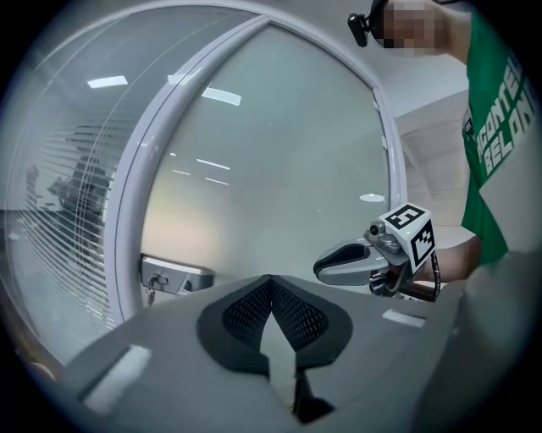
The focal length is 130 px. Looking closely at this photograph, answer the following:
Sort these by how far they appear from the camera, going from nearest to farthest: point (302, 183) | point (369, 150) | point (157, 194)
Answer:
point (157, 194) → point (302, 183) → point (369, 150)

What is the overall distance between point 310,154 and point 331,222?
0.723ft

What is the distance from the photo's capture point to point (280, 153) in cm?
32.0

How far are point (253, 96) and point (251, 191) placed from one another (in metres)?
0.28

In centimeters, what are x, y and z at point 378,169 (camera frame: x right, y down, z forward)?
(51.4, -20.8, 48.8)

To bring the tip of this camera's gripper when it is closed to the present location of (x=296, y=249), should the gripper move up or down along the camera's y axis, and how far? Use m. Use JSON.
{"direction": "down", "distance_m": 0.047}

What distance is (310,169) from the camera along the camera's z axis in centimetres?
35.3

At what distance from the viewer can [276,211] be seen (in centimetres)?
31.5

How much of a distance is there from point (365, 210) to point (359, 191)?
0.264 ft

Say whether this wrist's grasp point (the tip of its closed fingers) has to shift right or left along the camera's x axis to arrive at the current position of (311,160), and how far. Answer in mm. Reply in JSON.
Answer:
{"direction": "right", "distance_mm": 112}

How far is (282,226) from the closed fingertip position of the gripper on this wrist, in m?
0.21

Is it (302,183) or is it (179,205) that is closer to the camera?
(179,205)

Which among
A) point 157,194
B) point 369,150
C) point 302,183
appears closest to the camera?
point 157,194

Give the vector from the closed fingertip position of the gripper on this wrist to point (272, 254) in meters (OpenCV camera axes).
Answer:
(-0.004, 0.052, 0.201)

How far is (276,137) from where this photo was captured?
0.32 m

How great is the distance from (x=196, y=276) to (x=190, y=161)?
0.25 metres

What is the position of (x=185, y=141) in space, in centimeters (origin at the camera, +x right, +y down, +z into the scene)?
(-19.2, -16.1, 23.5)

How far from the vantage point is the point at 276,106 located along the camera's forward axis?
1.040ft

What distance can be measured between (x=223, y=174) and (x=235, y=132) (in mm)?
114

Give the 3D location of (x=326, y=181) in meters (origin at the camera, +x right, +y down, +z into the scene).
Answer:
(0.174, -0.099, 0.373)

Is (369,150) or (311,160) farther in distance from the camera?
(369,150)

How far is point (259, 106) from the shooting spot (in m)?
0.30

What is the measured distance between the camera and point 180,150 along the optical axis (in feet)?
0.76

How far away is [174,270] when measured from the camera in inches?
8.84

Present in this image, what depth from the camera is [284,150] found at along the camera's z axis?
32.4 cm

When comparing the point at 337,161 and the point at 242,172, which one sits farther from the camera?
the point at 337,161

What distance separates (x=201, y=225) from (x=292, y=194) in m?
0.23
